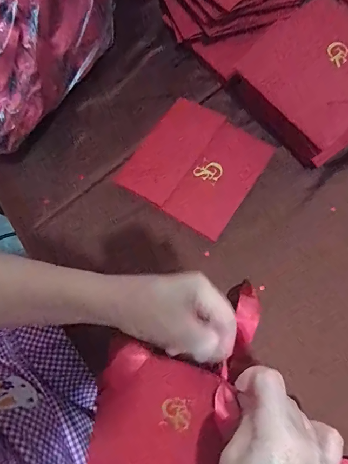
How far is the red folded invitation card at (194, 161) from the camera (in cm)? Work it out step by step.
Edge pixels: (146, 135), (245, 197)
Real size ≈ 13.7 cm
Size in pixels = √((245 − 146)² + (197 − 135)²) = 117 px
Focal length ≈ 350 px
Distance from the camera = focal length × real size ÷ size in pixels = 350 × 13.7 ÷ 117 = 41.0 cm
